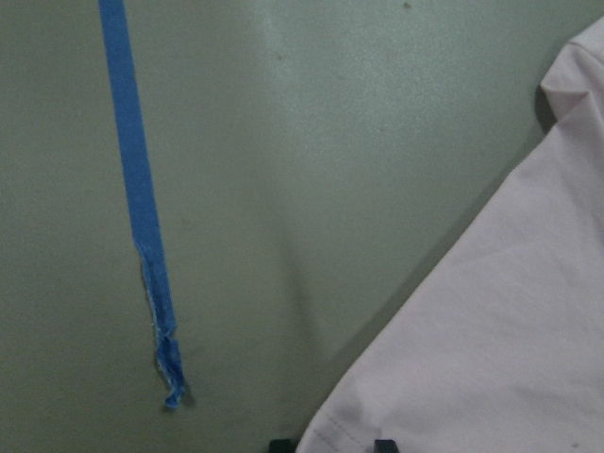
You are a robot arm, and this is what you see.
How far off is the point at column 212, row 185 from whoever took this picture?
Approximately 17.1 cm.
If I'm looking through this camera, how far away is the point at column 511, row 216?
Looks like 18.0 cm.
depth of the point at column 222, row 209
Maybe 16.9 cm.
quick q: the point at column 70, row 80 under 12 cm from the cam? Answer yes or no.
no
Give the depth of the point at column 431, row 233 relative to the camera.
About 17.6 cm from the camera.
Report the depth value at the point at column 190, row 423.
It's roughly 15.6 cm from the lens.
What is the direct line distance between the point at column 70, row 80 and the point at column 222, row 209?
Roughly 7.9 cm.
What distance separates the point at column 511, row 216 from the point at column 212, row 185?
approx 12.1 cm
